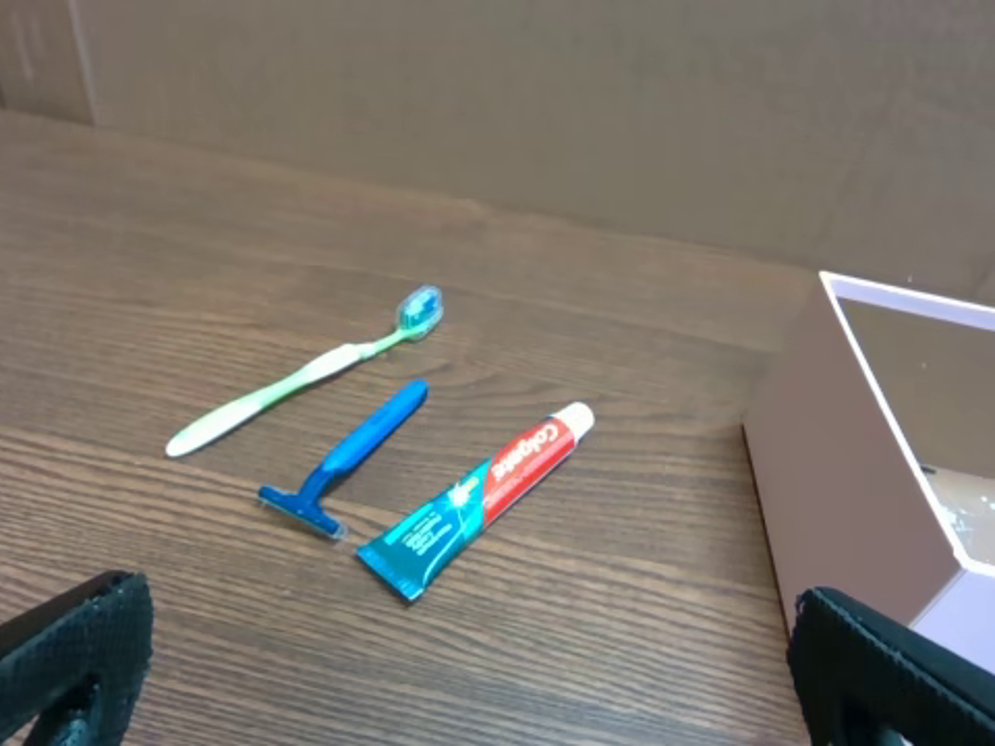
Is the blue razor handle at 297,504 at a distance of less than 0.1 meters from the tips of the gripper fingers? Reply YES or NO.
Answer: NO.
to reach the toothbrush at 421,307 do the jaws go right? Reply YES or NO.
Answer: NO.
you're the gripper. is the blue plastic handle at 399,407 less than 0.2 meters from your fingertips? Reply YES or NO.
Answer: NO.
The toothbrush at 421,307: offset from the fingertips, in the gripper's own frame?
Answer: Left: 0.029 meters, down: 0.073 meters and forward: 0.321 meters.
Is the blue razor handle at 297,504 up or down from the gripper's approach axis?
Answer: Down.
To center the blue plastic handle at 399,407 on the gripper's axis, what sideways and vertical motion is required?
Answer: Left: 0.036 meters and down: 0.095 meters.
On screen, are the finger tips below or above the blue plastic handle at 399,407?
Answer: Below.
